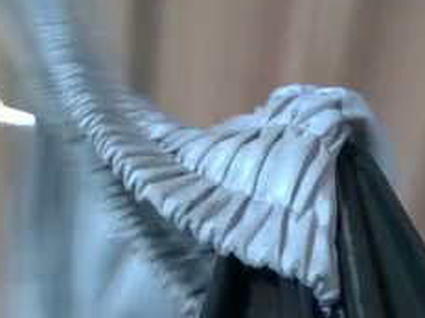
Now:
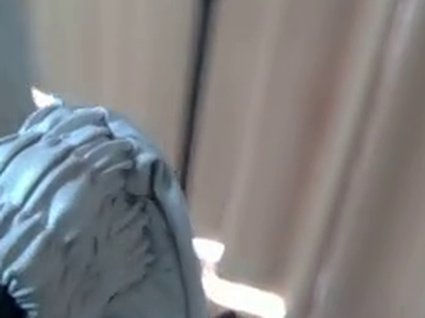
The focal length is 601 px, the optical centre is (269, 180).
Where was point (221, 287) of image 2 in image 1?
hidden
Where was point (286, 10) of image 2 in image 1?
[223, 0]
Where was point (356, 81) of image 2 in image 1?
[295, 64]
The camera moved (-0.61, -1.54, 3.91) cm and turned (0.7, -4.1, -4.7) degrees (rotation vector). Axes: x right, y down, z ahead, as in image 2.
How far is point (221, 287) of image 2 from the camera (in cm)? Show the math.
In image 1: hidden, so can't triangulate
Depth by eye ≈ 125.1 cm
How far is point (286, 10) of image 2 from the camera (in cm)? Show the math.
In image 1: (223, 0)
Lens distortion: small
With the camera's turn undone = (223, 0) rotated by (-0.7, 4.1, 4.7) degrees = (281, 7)
Disparity in x = 281 − 286 = -5 px, too small to triangulate
Depth by eye ≈ 87.0 cm
